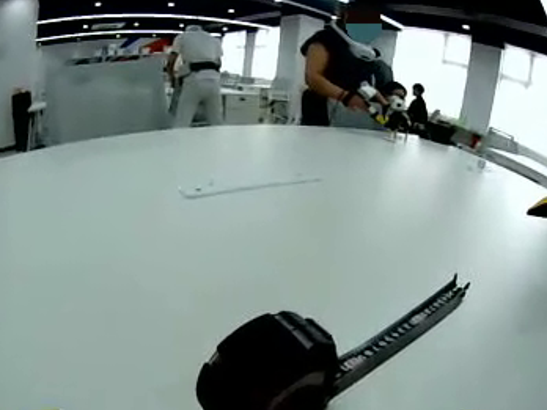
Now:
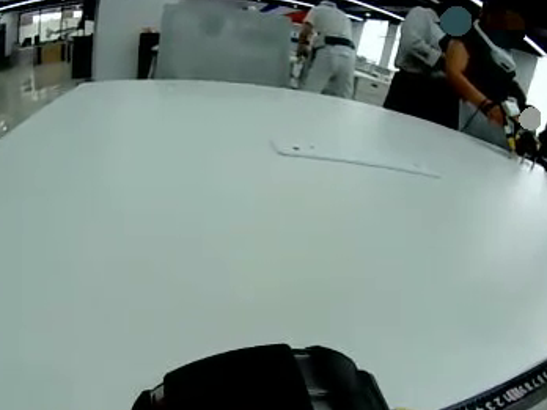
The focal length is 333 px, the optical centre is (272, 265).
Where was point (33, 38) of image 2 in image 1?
out of view
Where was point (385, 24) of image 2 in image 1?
[243, 34]
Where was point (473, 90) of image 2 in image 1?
[331, 86]
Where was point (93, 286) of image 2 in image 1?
[100, 338]
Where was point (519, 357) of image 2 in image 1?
[420, 292]
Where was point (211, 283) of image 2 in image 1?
[184, 310]
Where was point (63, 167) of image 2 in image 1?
[16, 251]
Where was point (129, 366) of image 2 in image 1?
[157, 381]
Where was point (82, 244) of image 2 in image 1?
[72, 310]
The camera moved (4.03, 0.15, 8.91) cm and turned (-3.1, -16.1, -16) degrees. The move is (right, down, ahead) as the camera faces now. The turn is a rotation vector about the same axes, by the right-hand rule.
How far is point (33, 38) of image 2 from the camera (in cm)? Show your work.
Match in image 1: out of view, so can't triangulate
Depth: about 334.9 cm
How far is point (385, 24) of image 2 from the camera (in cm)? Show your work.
Match in image 1: (243, 34)
Lens distortion: too large to triangulate
Depth: about 512.3 cm
